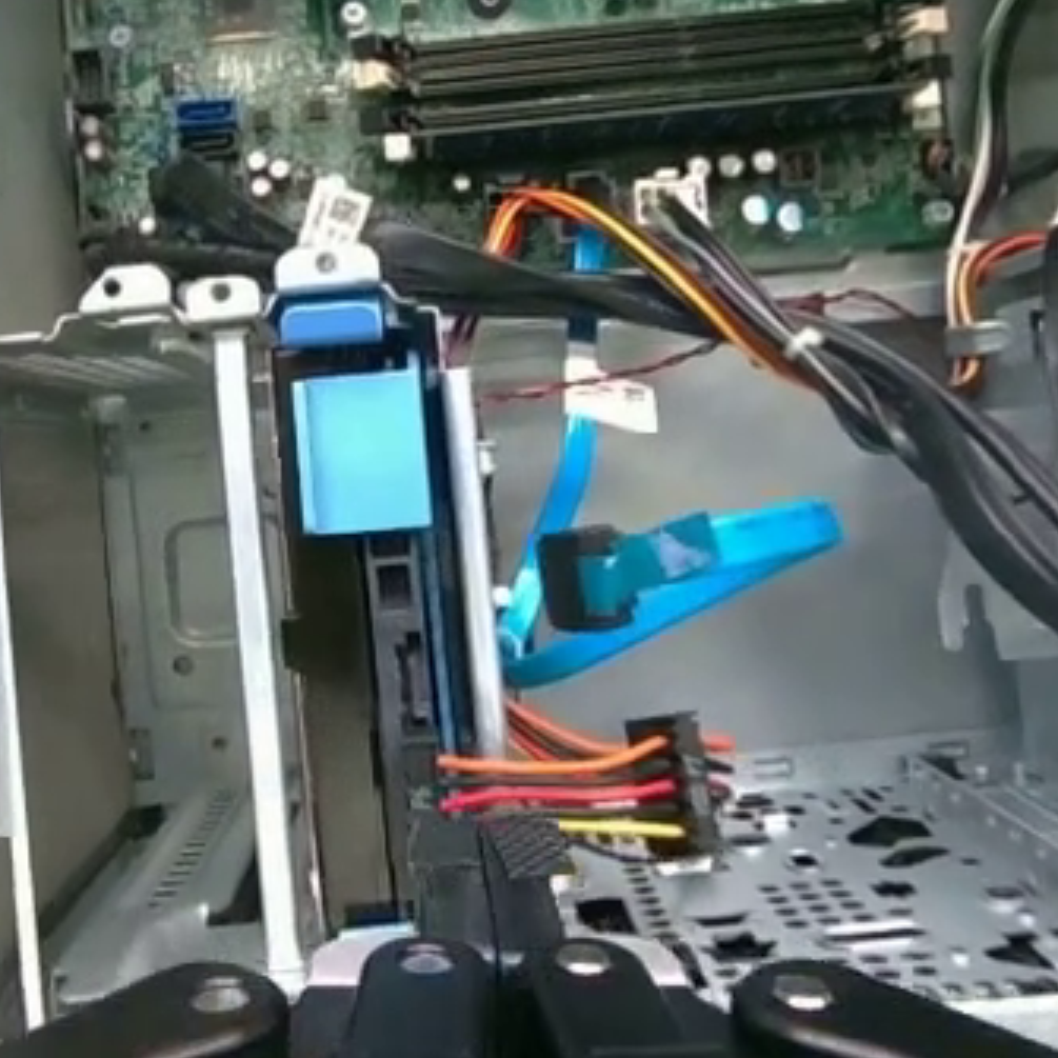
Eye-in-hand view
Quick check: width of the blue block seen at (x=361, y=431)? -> About 2.1cm.
